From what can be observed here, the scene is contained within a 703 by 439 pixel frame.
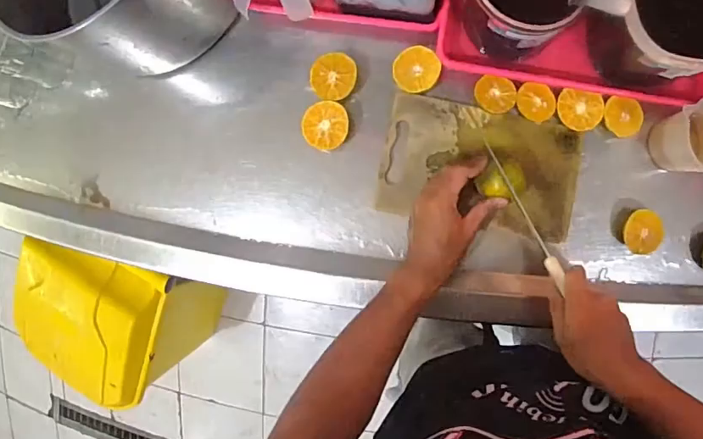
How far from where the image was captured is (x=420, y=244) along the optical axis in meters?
0.564

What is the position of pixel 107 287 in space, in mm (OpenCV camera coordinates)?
(-510, 148, 986)

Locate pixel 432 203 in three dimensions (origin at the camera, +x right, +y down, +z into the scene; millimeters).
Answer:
(86, -17, 554)

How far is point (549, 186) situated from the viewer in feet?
1.979

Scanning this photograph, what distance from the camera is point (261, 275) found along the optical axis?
2.276 feet

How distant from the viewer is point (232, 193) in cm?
67.7

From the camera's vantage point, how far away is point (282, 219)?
663 millimetres

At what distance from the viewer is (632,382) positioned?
1.420 ft

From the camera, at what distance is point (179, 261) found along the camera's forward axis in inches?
27.67

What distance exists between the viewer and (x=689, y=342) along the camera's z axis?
4.354ft

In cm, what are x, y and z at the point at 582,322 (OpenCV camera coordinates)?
(23.0, 11.1, 49.1)

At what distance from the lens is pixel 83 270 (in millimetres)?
994
